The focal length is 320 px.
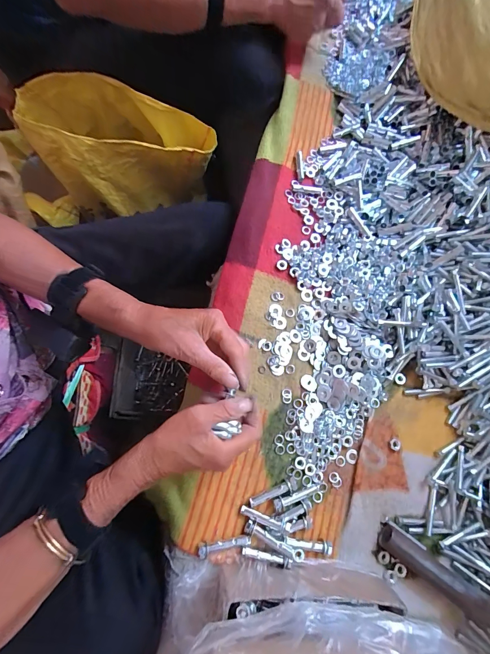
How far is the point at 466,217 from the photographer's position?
1.429 ft

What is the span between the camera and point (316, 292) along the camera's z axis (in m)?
0.44

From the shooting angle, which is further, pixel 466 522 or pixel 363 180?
pixel 363 180

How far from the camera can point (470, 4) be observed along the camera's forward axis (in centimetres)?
42.9

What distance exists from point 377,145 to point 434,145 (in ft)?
0.26

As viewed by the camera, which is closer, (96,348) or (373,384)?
(373,384)

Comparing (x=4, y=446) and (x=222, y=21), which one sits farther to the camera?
(x=222, y=21)

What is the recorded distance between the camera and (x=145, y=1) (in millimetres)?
392

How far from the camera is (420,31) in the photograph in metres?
0.50

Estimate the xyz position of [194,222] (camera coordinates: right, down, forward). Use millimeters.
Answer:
(-74, -153, 475)

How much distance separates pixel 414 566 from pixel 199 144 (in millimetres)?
660

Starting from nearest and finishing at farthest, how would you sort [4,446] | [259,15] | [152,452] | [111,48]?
[152,452] → [4,446] → [259,15] → [111,48]

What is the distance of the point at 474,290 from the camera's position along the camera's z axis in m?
0.42

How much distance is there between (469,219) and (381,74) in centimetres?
28.5

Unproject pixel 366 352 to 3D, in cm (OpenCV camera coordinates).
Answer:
(15.1, 3.2, 40.5)

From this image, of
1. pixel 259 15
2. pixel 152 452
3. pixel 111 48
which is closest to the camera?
pixel 152 452

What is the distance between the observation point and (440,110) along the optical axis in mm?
486

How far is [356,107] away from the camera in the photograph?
523 mm

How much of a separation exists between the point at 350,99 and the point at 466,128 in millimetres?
180

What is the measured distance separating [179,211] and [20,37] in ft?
1.42

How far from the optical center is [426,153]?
485 millimetres

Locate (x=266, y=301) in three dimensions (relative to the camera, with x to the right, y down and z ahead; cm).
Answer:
(2.9, -3.4, 43.3)

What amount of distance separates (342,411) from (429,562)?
0.18 metres
